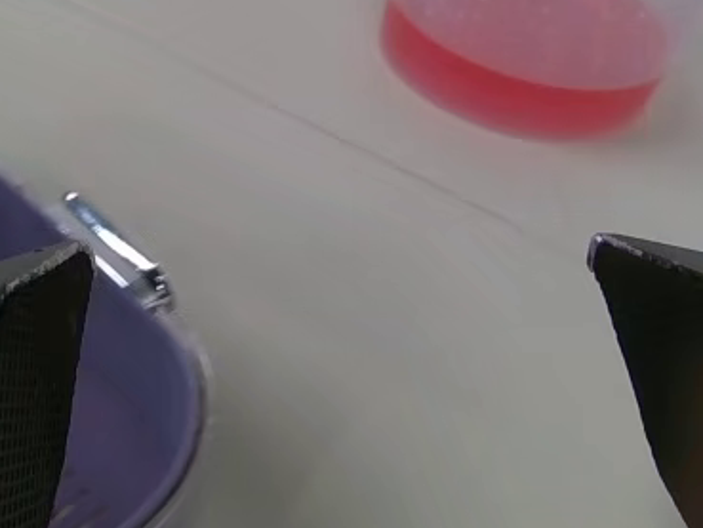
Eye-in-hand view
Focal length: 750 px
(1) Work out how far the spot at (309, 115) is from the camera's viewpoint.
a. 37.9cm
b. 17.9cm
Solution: a
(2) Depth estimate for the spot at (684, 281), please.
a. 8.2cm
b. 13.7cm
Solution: a
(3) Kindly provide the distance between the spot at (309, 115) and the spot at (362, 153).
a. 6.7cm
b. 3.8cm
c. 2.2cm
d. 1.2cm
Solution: b
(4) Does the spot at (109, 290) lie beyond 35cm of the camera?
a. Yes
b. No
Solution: b
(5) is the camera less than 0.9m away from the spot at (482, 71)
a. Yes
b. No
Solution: a
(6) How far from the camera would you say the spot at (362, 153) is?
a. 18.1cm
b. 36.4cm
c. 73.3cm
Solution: b
